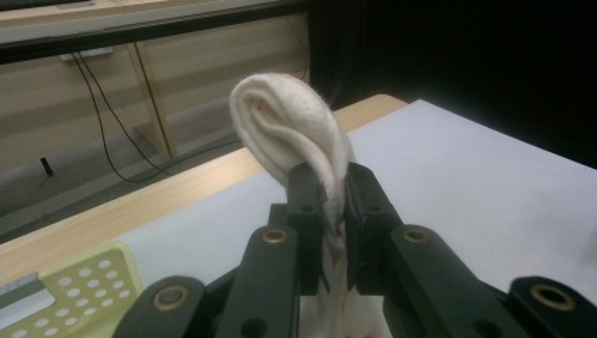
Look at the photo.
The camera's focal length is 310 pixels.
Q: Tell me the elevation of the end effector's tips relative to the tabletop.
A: 9.0 inches
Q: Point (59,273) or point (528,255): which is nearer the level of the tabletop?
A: Point (528,255)
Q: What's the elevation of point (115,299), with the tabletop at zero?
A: 0.8 inches
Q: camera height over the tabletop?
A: 12.0 inches
